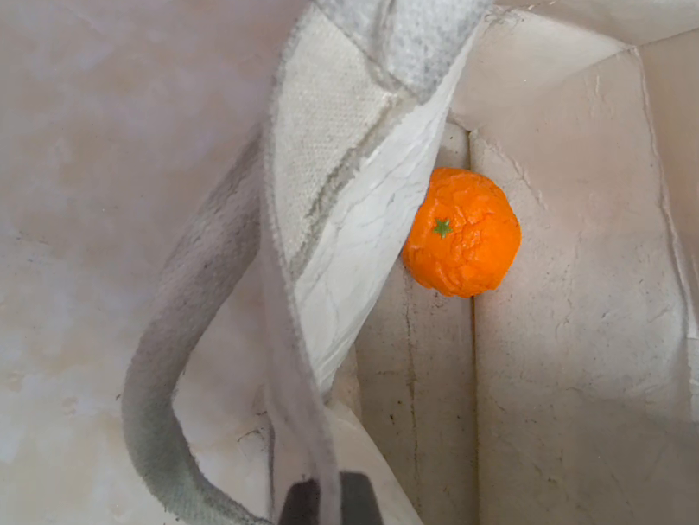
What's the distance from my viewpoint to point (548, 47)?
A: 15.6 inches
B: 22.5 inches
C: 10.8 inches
C
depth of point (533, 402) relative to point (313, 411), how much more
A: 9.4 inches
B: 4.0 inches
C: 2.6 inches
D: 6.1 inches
A
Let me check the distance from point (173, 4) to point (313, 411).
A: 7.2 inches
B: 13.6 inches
B
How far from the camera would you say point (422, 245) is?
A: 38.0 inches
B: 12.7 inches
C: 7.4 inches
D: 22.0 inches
B
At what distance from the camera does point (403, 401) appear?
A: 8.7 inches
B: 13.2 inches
B
